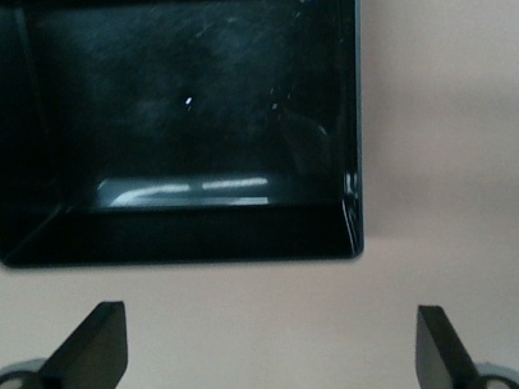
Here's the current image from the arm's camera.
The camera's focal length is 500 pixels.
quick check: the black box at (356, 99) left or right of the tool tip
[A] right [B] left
[A] right
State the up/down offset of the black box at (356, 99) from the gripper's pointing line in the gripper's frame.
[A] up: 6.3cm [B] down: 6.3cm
[A] up: 6.3cm
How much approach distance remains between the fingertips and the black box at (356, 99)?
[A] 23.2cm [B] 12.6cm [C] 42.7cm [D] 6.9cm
[A] 23.2cm
